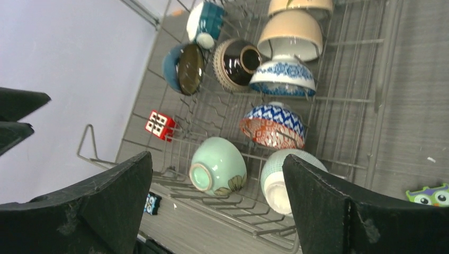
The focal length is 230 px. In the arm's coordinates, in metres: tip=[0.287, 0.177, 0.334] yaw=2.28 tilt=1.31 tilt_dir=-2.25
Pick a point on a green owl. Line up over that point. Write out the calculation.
Green owl: pixel (431, 196)
Going straight down, the gripper lands at: (322, 196)
Gap right in the image ≈ 0.143 m
Gap up in the image ≈ -0.008 m
Image right, in the arm's axes = (cos(yaw), sin(yaw)) = (cos(2.28), sin(2.28)) = (-0.651, 0.759)
Image up, in the arm's axes = (-sin(yaw), cos(yaw)) = (-0.759, -0.651)
Move = gap right · image right + gap up · image up = 0.143 · (-0.651, 0.759) + (-0.008) · (-0.759, -0.651) = (-0.087, 0.114) m
Goal = tip + move = (0.287, 0.177) + (-0.087, 0.114) = (0.200, 0.291) m
Distance to move = √((-0.087)² + 0.114²) = 0.143 m
Lined up before moving (within 0.02 m)? 0.143 ≥ 0.02, so no
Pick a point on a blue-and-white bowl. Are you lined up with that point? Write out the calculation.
Blue-and-white bowl: pixel (283, 76)
Going straight down, the gripper lands at: (322, 196)
Gap right in the image ≈ -0.003 m
Gap up in the image ≈ 0.170 m
Image right, in the arm's axes = (cos(yaw), sin(yaw)) = (cos(2.28), sin(2.28)) = (-0.651, 0.759)
Image up, in the arm's axes = (-sin(yaw), cos(yaw)) = (-0.759, -0.651)
Move = gap right · image right + gap up · image up = -0.003 · (-0.651, 0.759) + 0.170 · (-0.759, -0.651) = (-0.127, -0.113) m
Goal = tip + move = (0.287, 0.177) + (-0.127, -0.113) = (0.160, 0.064) m
Distance to move = √((-0.127)² + (-0.113)²) = 0.170 m
Lined up (within 0.02 m)? 0.170 ≥ 0.02, so no
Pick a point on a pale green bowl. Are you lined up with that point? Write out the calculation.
Pale green bowl: pixel (217, 171)
Going straight down, the gripper lands at: (322, 196)
Gap right in the image ≈ -0.144 m
Gap up in the image ≈ 0.042 m
Image right, in the arm's axes = (cos(yaw), sin(yaw)) = (cos(2.28), sin(2.28)) = (-0.651, 0.759)
Image up, in the arm's axes = (-sin(yaw), cos(yaw)) = (-0.759, -0.651)
Move = gap right · image right + gap up · image up = -0.144 · (-0.651, 0.759) + 0.042 · (-0.759, -0.651) = (0.062, -0.137) m
Goal = tip + move = (0.287, 0.177) + (0.062, -0.137) = (0.349, 0.040) m
Distance to move = √(0.062² + (-0.137)²) = 0.150 m
Lined up (within 0.02 m)? 0.150 ≥ 0.02, so no
